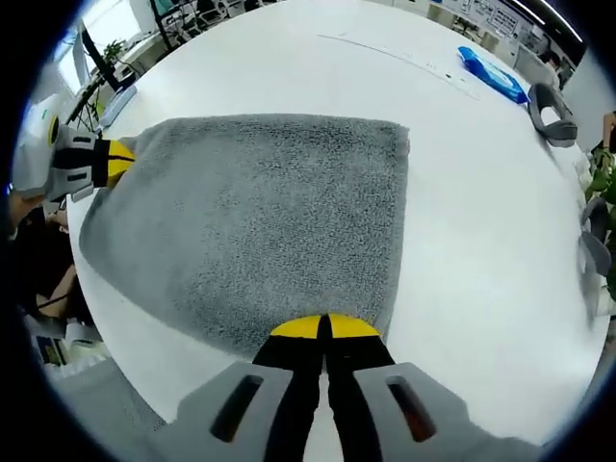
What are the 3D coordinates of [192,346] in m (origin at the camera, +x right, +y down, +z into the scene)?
(-0.098, 0.094, 0.114)

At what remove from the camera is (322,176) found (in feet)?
0.451

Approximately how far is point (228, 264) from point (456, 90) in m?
0.354

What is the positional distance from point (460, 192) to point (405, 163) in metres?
0.062

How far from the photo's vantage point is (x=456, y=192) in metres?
0.148

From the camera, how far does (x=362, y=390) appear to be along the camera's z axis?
47mm

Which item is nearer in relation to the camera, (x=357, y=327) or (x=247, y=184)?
(x=357, y=327)

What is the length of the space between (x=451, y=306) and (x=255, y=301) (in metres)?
0.140

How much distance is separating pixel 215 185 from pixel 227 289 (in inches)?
3.08

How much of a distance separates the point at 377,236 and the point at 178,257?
5.59 inches

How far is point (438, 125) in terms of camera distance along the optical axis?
172mm

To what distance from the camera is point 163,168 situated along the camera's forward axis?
5.85 inches

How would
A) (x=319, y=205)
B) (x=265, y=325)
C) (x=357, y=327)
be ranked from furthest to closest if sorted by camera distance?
1. (x=319, y=205)
2. (x=265, y=325)
3. (x=357, y=327)

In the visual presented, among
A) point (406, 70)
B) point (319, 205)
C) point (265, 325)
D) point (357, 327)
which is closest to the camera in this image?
point (357, 327)

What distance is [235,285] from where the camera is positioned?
117 millimetres

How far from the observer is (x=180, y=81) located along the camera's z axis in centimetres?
22.2

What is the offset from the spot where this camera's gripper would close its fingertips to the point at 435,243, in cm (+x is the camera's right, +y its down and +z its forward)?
(7.7, -4.2, 0.8)

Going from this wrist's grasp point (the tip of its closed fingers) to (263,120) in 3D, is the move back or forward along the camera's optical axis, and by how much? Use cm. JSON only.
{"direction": "forward", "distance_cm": 2.9}

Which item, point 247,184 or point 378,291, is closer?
point 378,291

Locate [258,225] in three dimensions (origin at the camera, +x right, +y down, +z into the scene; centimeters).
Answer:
(-3.9, 0.1, 12.8)

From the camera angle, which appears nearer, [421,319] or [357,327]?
[357,327]

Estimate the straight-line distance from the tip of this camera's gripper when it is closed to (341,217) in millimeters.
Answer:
60

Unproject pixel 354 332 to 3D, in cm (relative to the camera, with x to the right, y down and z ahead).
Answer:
(1.7, 5.1, 8.5)

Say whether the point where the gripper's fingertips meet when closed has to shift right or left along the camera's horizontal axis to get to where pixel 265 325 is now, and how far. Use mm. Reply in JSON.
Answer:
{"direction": "left", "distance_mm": 44}

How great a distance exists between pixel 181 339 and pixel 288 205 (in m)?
0.139

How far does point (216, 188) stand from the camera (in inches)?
5.46

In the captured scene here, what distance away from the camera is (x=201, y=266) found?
0.397 feet
